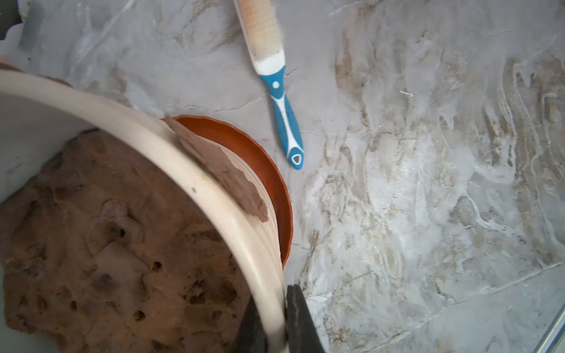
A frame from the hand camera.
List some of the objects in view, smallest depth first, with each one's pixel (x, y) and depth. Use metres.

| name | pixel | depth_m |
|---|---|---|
| brown clay | [100, 250] | 0.132 |
| blue white brush | [262, 32] | 0.192 |

